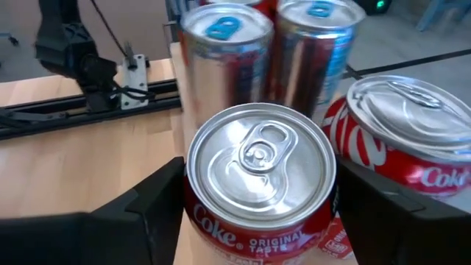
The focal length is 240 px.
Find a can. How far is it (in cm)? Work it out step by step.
Pixel: (257, 183)
Endpoints: (185, 184), (336, 184)
Size in the image = 336 − 185 = 151 px
Actual size ≈ 5.4 cm
Depth = focal length × actual size ÷ size in the image = 240 × 5.4 ÷ 151 = 8.6 cm
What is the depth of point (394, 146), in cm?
10.3
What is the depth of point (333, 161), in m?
0.089
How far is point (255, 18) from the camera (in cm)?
14.8
